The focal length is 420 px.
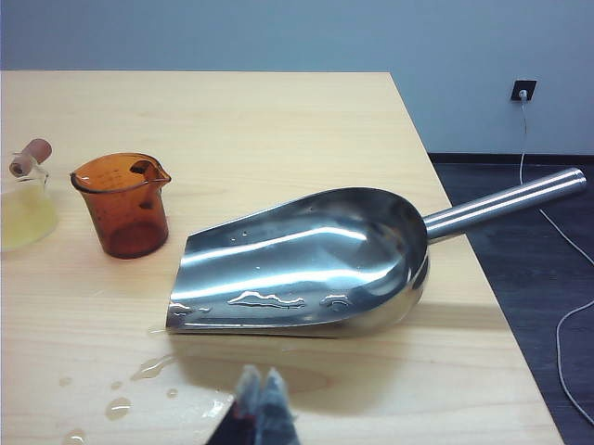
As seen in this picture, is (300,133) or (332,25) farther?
(332,25)

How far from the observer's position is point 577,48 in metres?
1.76

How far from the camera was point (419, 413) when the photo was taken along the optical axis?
8.72 inches

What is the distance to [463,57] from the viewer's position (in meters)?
1.79

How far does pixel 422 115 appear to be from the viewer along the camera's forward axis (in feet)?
6.41

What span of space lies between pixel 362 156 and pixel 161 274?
0.821 ft

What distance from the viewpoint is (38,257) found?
1.049ft

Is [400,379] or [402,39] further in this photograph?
[402,39]

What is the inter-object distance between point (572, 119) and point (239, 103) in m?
1.93

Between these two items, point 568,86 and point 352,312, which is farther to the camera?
point 568,86

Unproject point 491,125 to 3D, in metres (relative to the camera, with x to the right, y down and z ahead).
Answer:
(0.886, -0.448, 1.986)

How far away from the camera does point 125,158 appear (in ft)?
1.07

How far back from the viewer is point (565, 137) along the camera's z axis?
2006mm

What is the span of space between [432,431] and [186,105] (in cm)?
50.3

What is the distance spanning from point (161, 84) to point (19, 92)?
20.2 centimetres

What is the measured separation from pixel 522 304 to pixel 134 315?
1.32 metres

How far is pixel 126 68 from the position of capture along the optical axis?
1768 mm

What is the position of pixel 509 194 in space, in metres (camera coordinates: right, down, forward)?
(0.126, -0.017, 0.259)

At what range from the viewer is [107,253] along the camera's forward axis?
1.057 feet

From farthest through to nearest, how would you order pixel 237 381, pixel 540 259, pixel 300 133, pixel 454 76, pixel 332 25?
pixel 454 76 > pixel 332 25 > pixel 540 259 > pixel 300 133 > pixel 237 381

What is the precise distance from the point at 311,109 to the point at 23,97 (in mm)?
408

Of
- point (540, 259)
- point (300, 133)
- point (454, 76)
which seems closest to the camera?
point (300, 133)

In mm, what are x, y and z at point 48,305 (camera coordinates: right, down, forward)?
(-167, 56, 280)
